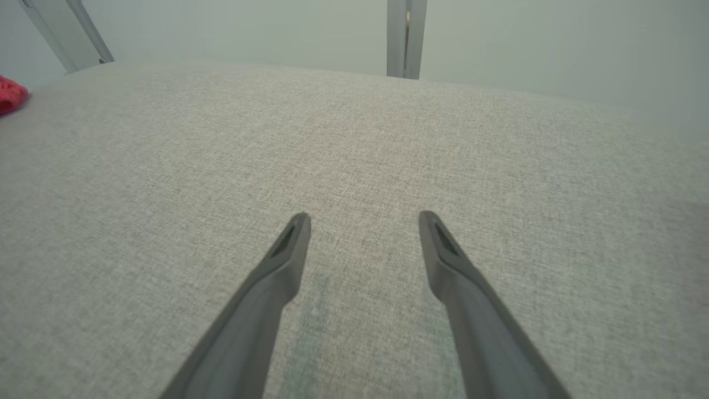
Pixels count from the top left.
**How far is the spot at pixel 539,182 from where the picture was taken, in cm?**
The depth is 16.2 centimetres.

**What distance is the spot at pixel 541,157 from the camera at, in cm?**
Somewhere near 17.9 centimetres.

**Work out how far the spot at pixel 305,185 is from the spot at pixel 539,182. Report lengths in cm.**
Just about 14.1 centimetres.

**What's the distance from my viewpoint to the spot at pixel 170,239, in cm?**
The camera is 14.6 centimetres from the spot at pixel 170,239.

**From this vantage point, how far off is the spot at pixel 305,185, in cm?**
I'd estimate 16.8 centimetres.

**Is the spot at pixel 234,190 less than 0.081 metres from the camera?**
No

